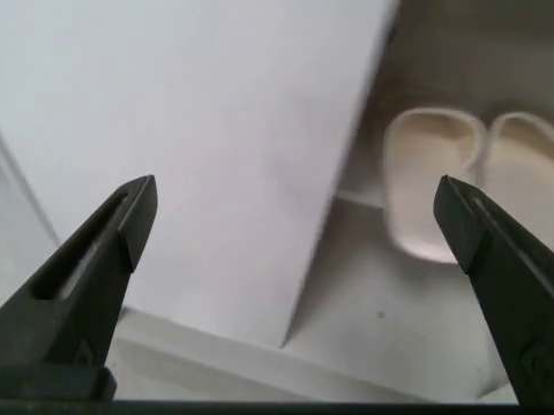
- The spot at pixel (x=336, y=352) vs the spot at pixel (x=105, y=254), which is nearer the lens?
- The spot at pixel (x=105, y=254)
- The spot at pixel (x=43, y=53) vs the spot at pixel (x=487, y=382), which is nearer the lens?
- The spot at pixel (x=43, y=53)
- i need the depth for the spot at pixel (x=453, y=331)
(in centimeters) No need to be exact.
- 53cm
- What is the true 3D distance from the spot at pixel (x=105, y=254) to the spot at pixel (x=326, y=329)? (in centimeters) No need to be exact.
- 47cm
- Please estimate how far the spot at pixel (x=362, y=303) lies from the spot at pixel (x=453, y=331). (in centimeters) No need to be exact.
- 13cm
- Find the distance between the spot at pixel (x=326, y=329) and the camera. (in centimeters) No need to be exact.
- 52cm
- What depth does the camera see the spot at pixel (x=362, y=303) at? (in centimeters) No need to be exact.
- 54cm
